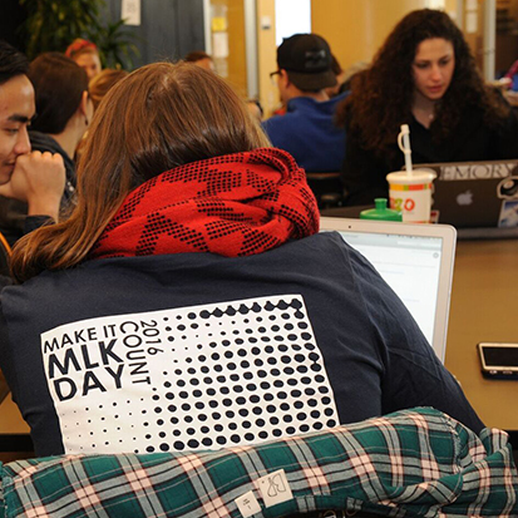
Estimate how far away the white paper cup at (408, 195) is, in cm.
182.1
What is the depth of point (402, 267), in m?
1.434
